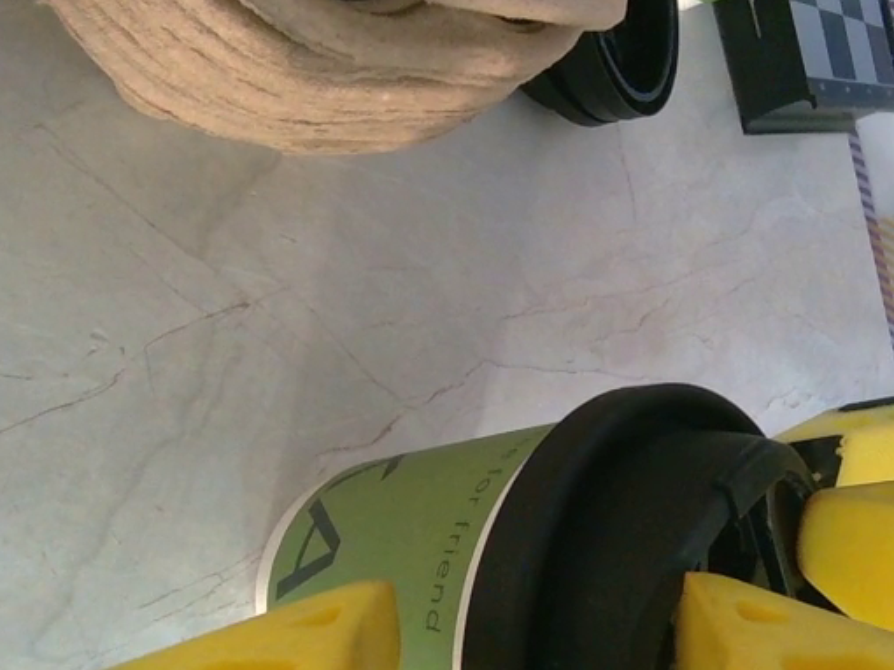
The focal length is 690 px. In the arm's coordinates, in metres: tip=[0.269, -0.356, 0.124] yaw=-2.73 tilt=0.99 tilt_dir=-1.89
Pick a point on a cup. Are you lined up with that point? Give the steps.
Cup: at (414, 528)
Where the gripper would land if it went straight down: (500, 612)
Offset right in the image ≈ 0.007 m (measured in the arm's xy plane; from this camera angle, the point appears left of the landing spot)
Offset up in the image ≈ 0.011 m
Image right, in the arm's axes = (cos(yaw), sin(yaw)) = (cos(-2.73), sin(-2.73)) = (-0.916, -0.400)
Image up, in the arm's axes = (-sin(yaw), cos(yaw)) = (0.400, -0.916)
Move = offset right × image right + offset up × image up = 0.007 × (-0.916, -0.400) + 0.011 × (0.400, -0.916) = (-0.002, -0.013) m
New position = tip + move = (0.269, -0.356) + (-0.002, -0.013) = (0.267, -0.369) m
Length of the move = √((-0.002)² + (-0.013)²) = 0.013 m
Lined up (within 0.02 m)? 0.013 < 0.02, so yes
